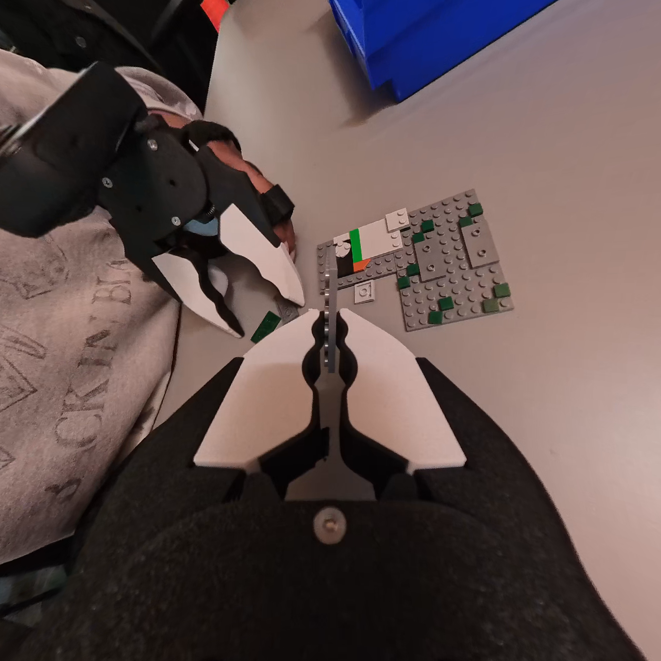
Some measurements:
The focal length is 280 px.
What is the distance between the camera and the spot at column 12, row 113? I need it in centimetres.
~22.8 cm
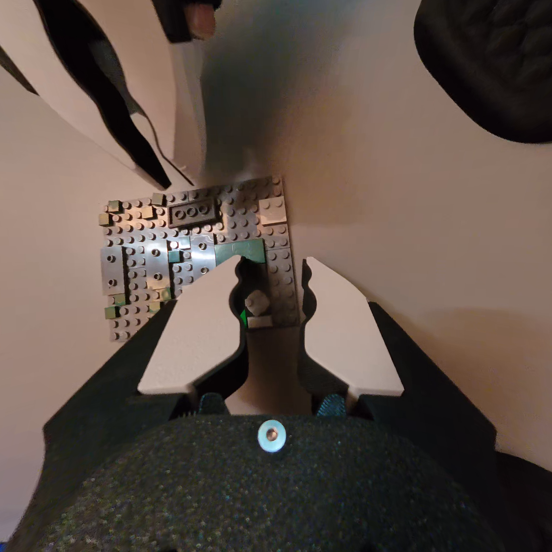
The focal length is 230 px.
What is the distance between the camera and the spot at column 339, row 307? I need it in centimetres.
~9.0 cm
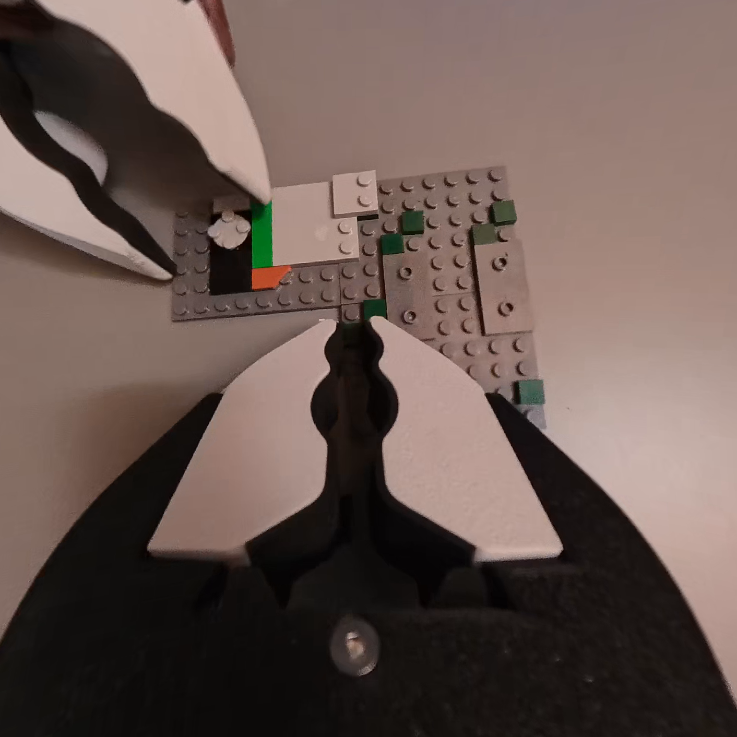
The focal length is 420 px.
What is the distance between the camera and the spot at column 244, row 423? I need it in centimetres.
~8.6 cm
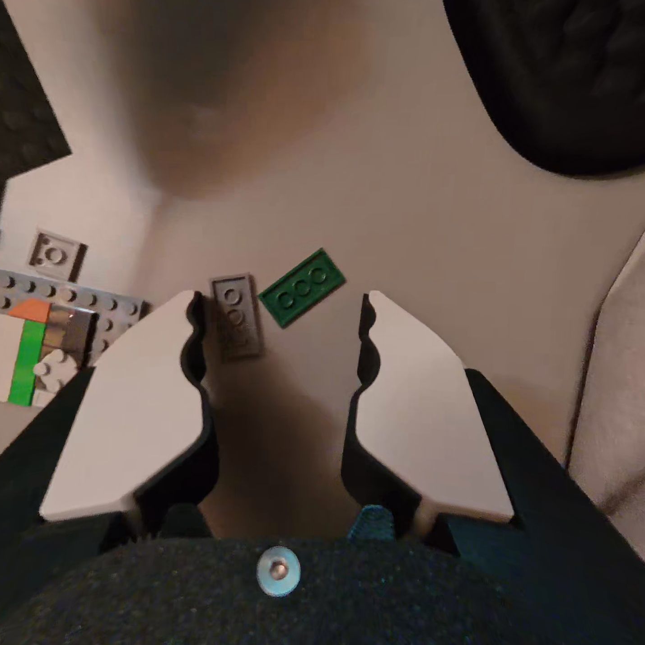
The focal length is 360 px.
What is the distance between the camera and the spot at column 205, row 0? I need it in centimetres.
~13.8 cm
